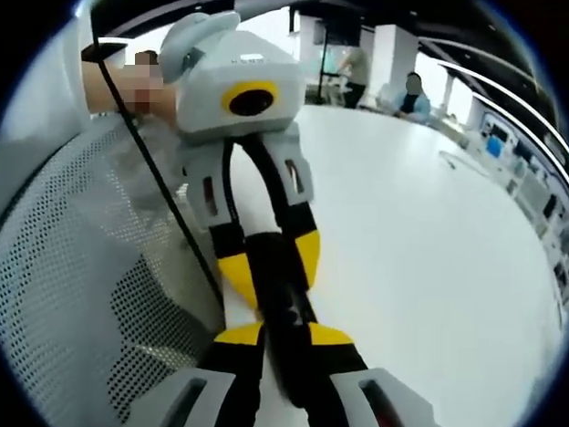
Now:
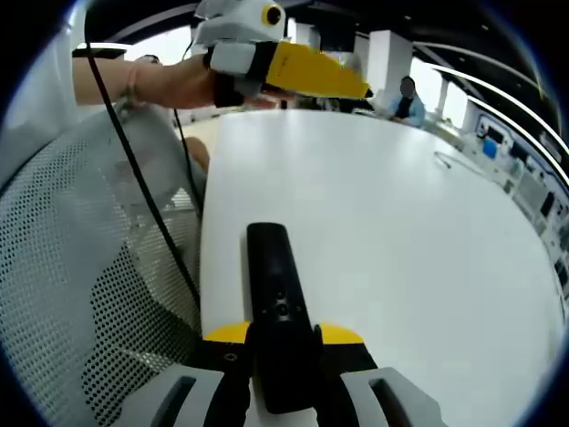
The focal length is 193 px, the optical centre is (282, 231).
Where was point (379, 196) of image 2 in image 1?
[383, 198]
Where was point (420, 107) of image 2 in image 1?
[425, 103]
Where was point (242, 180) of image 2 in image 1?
[249, 179]
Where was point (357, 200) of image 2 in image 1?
[362, 202]
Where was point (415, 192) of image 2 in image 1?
[418, 194]
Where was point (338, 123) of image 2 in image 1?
[343, 120]
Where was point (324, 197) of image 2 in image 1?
[330, 198]
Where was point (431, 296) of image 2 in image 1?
[429, 299]
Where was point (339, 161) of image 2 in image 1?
[345, 161]
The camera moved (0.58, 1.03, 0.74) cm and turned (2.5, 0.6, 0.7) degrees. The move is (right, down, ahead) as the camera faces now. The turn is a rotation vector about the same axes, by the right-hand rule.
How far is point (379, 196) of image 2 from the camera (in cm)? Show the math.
In image 1: (383, 198)
Lens distortion: too large to triangulate
Estimated depth ≈ 23.8 cm
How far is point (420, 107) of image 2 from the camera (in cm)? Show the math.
In image 1: (425, 103)
Lens distortion: too large to triangulate
Estimated depth ≈ 144.0 cm
